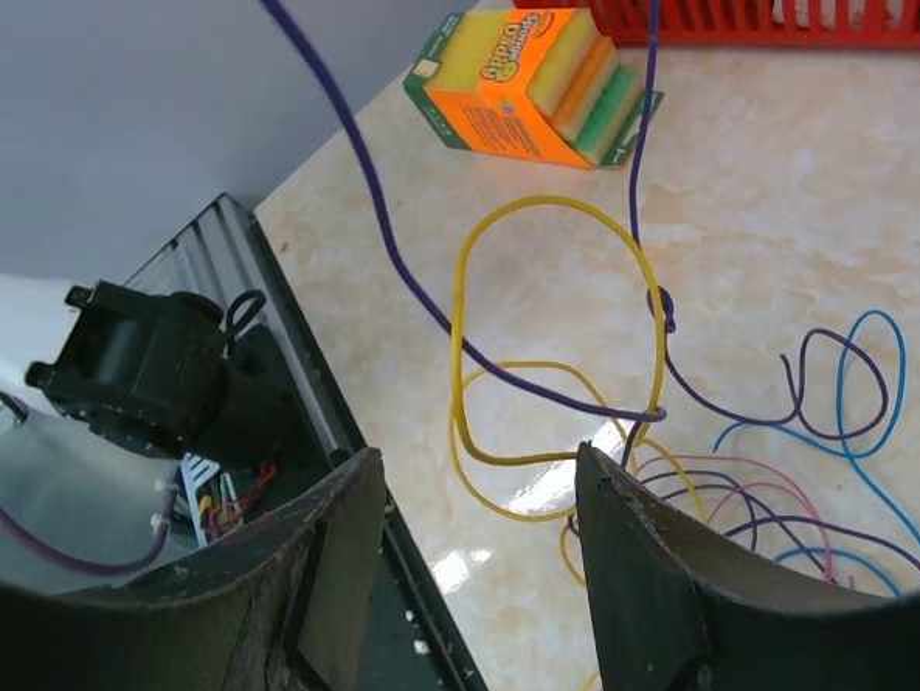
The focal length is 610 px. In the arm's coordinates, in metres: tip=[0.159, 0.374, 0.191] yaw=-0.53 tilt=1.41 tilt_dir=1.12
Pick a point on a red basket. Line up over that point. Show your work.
Red basket: pixel (832, 27)
Where the gripper would land: (648, 588)
Error right in the image ≈ 0.153 m
Error up in the image ≈ 0.291 m
Image right, in the arm's axes = (cos(yaw), sin(yaw)) = (cos(-0.53), sin(-0.53)) = (0.863, -0.506)
Image up, in the arm's axes = (-sin(yaw), cos(yaw)) = (0.506, 0.863)
Move = error right × image right + error up × image up = 0.153 × (0.863, -0.506) + 0.291 × (0.506, 0.863) = (0.279, 0.174) m
Target = tip + move = (0.159, 0.374) + (0.279, 0.174) = (0.438, 0.548) m
Length of the move = √(0.279² + 0.174²) = 0.329 m
Lined up to begin with (within 0.02 m)? 0.329 ≥ 0.02, so no
